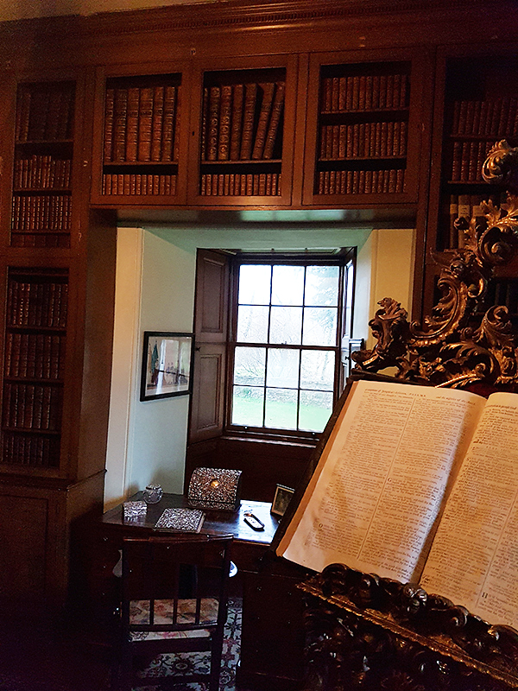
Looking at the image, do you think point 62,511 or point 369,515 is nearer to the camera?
point 369,515

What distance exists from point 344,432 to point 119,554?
2.00m

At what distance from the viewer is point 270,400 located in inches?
178

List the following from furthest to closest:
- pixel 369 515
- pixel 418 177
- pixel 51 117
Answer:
pixel 51 117
pixel 418 177
pixel 369 515

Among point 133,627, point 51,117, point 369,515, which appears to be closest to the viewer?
point 369,515

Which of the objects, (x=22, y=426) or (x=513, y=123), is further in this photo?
(x=22, y=426)

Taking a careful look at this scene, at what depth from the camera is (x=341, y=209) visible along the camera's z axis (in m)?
2.57

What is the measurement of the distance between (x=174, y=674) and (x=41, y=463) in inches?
52.7

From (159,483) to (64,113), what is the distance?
2.38 m

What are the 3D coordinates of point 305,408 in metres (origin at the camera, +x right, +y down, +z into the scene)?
(0.39, 0.52, 4.43)

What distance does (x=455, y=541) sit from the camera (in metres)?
1.04

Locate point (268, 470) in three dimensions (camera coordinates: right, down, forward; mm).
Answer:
(74, 1024, 4352)

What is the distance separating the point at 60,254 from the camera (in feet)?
9.70

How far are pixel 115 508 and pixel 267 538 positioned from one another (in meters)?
0.98

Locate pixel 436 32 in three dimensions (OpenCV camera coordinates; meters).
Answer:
(0.82, -1.45, 2.46)

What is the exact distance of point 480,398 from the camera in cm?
126

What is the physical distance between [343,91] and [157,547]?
223 centimetres

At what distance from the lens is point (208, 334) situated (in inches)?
169

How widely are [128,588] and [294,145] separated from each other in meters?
2.12

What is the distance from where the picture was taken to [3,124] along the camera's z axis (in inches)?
118

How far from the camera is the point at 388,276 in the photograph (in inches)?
114

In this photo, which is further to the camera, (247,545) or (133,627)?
(247,545)

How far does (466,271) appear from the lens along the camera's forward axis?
148 centimetres
